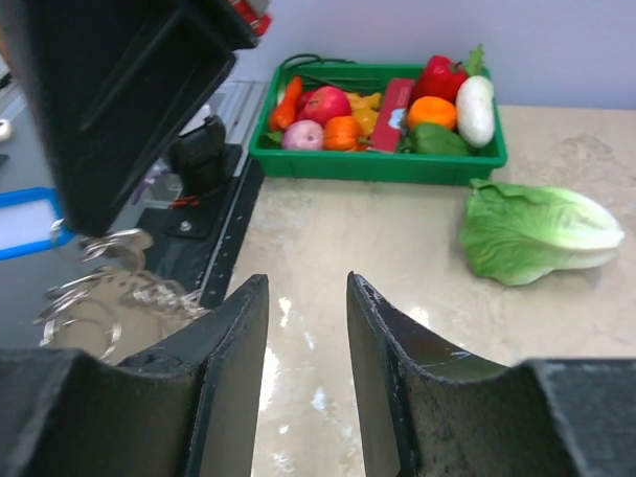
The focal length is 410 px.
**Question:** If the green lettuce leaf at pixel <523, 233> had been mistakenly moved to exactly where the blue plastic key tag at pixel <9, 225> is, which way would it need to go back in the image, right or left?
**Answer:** right

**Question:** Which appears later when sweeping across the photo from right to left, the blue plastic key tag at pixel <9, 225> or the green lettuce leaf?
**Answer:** the blue plastic key tag

